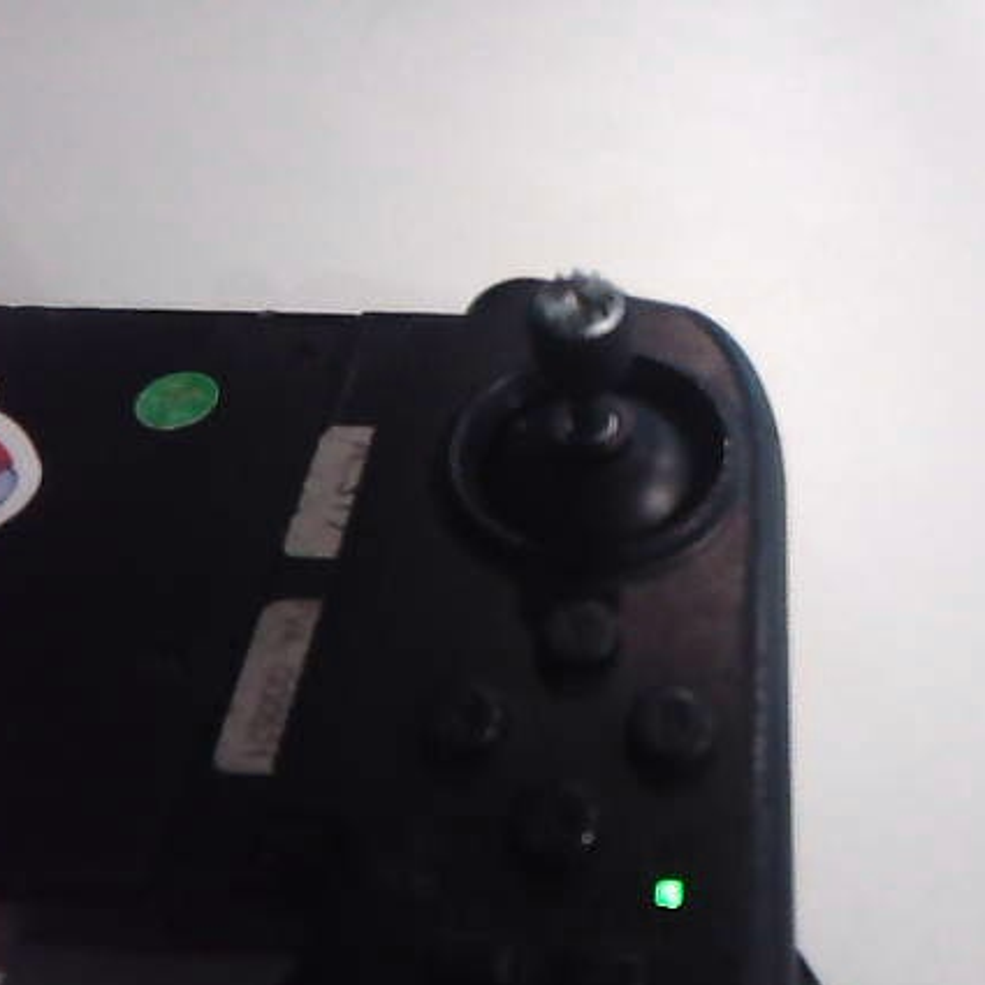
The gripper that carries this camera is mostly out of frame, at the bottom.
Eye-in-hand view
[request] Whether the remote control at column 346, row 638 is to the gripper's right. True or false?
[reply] False
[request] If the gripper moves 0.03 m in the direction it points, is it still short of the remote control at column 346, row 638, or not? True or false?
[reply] False
